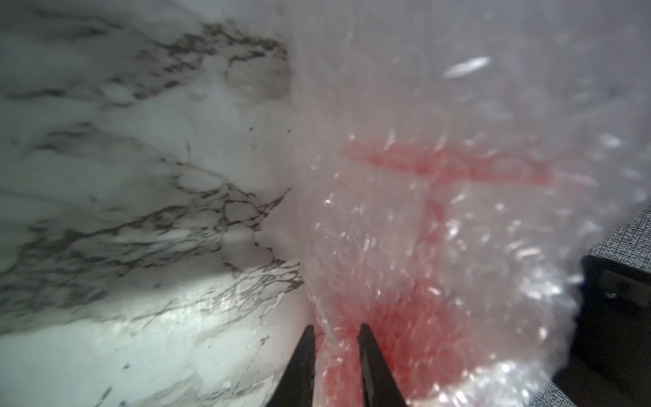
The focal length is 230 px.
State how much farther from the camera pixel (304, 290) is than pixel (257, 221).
0.03 metres
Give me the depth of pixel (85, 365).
0.08 metres
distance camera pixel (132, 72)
0.06 metres
